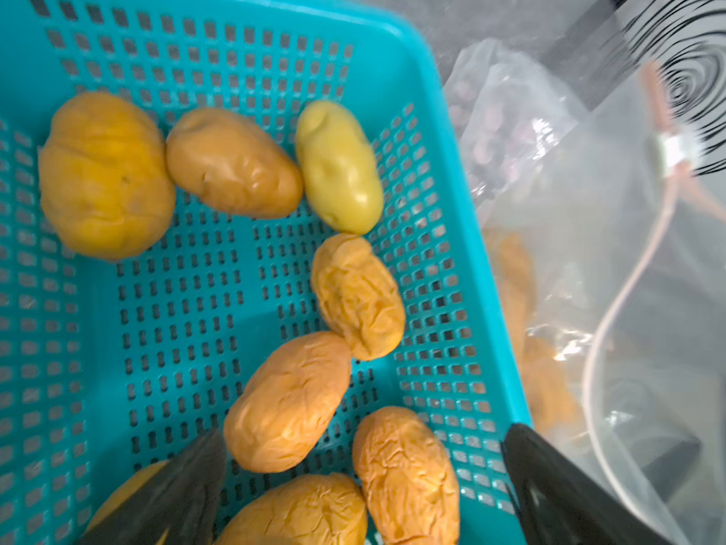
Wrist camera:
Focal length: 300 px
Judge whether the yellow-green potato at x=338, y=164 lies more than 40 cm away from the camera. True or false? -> False
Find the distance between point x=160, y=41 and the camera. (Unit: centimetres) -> 17.5 cm
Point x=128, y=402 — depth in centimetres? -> 19.2 cm
